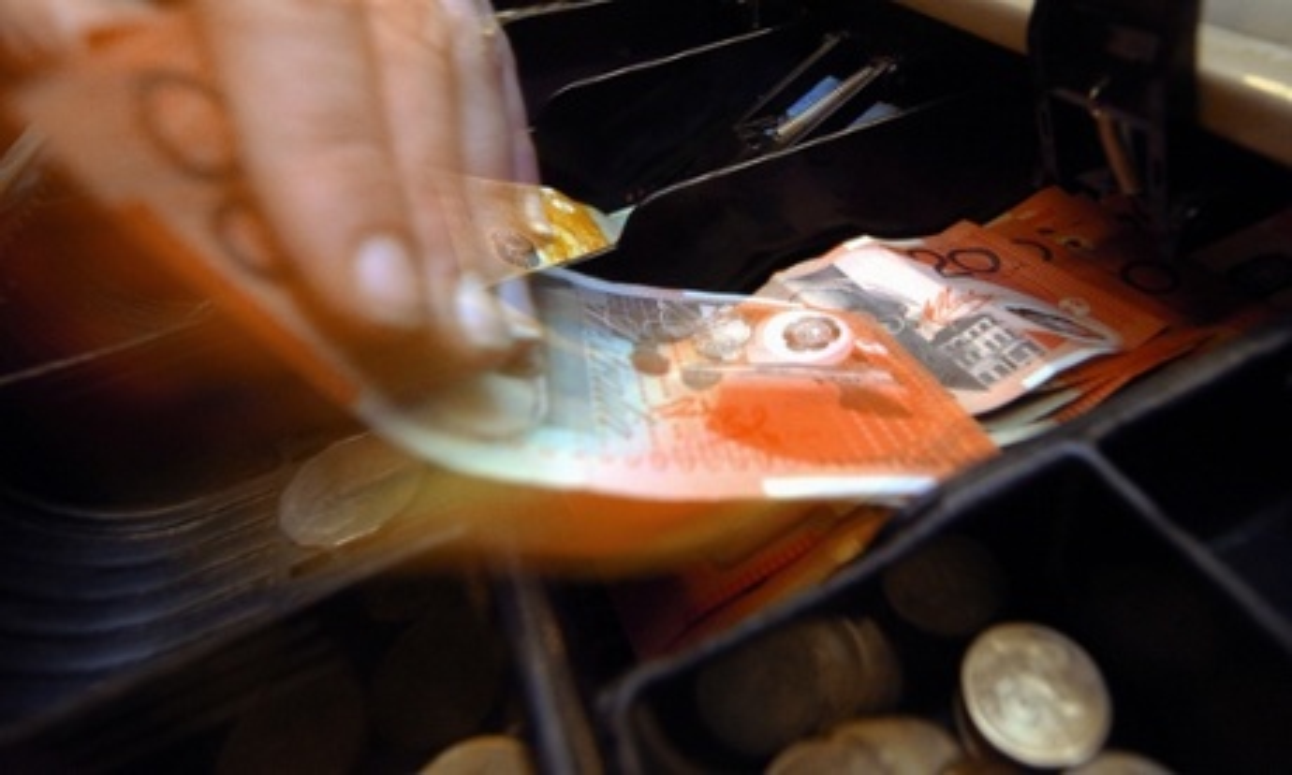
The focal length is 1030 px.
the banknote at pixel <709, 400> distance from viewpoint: 19.9 cm
